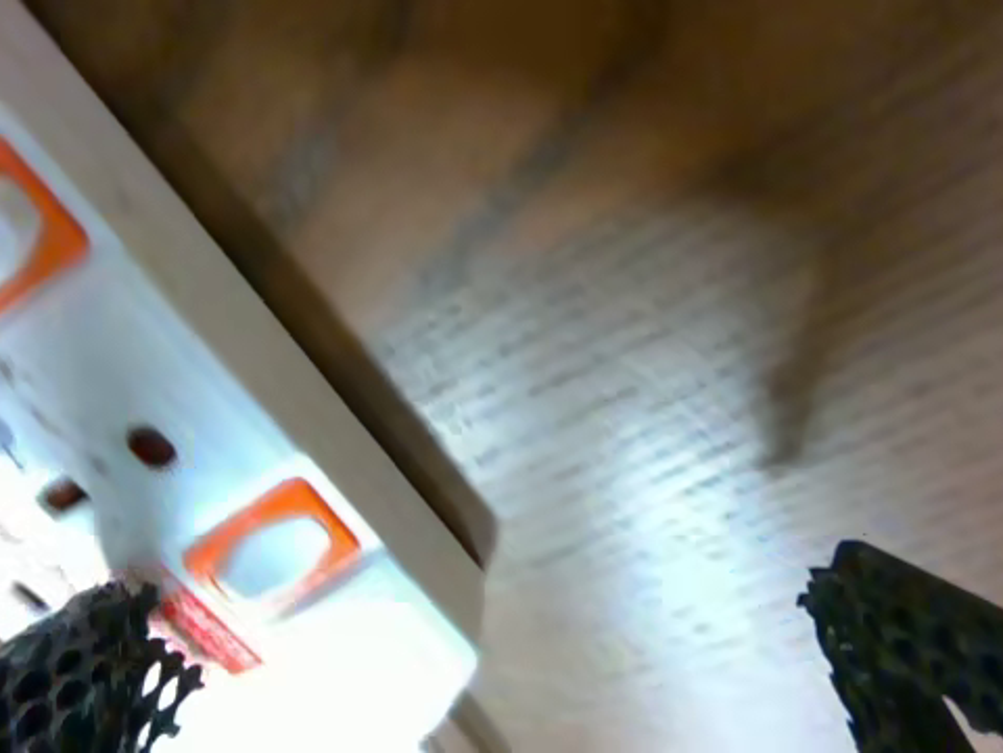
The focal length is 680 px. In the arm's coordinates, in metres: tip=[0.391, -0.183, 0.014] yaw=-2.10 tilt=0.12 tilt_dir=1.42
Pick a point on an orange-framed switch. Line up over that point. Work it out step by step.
Orange-framed switch: at (276, 549)
Where the gripper would land: (472, 508)
Error right in the image ≈ -0.026 m
Error up in the image ≈ 0.008 m (measured parallel to the ground, though from here the point appears below the landing spot)
Image right, in the arm's axes = (cos(yaw), sin(yaw)) = (cos(-2.10), sin(-2.10)) = (-0.505, -0.863)
Image up, in the arm's axes = (-sin(yaw), cos(yaw)) = (0.863, -0.505)
Move = error right * image right + error up * image up = -0.026 * (-0.505, -0.863) + 0.008 * (0.863, -0.505) = (0.020, 0.018) m
New position = tip + move = (0.391, -0.183) + (0.020, 0.018) = (0.411, -0.165) m
Length of the move = sqrt(0.020^2 + 0.018^2) = 0.027 m
Lined up already (within 0.02 m)? 0.027 >= 0.02, so no
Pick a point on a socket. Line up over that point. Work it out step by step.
Socket: at (107, 356)
Where the gripper would land: (472, 508)
Error right in the image ≈ -0.043 m
Error up in the image ≈ 0.038 m
Image right, in the arm's axes = (cos(yaw), sin(yaw)) = (cos(-2.10), sin(-2.10)) = (-0.505, -0.863)
Image up, in the arm's axes = (-sin(yaw), cos(yaw)) = (0.863, -0.505)
Move = error right * image right + error up * image up = -0.043 * (-0.505, -0.863) + 0.038 * (0.863, -0.505) = (0.055, 0.018) m
New position = tip + move = (0.391, -0.183) + (0.055, 0.018) = (0.446, -0.165) m
Length of the move = sqrt(0.055^2 + 0.018^2) = 0.058 m
Lined up already (within 0.02 m)? 0.058 >= 0.02, so no
